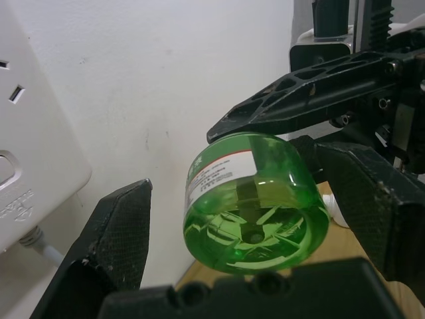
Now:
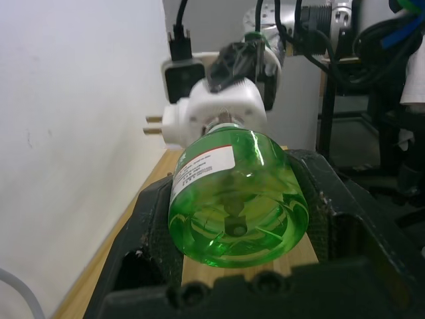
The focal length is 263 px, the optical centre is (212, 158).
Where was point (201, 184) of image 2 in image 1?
moved
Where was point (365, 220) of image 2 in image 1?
on the gripper
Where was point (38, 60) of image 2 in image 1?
[171, 72]
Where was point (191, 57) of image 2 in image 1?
moved
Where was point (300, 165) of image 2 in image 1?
on the gripper
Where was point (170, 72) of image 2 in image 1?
moved
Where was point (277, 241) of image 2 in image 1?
on the gripper
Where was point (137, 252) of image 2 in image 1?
on the gripper
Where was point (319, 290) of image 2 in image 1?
on the gripper
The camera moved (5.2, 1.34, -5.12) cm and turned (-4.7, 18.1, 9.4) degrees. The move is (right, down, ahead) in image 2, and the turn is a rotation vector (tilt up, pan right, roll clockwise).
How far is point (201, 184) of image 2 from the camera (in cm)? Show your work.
In image 1: it moved, so can't triangulate
Depth by eye ≈ 7.4 cm
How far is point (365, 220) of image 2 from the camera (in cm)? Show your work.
In image 1: it moves with the camera, so can't triangulate
Depth by eye ≈ 6.2 cm
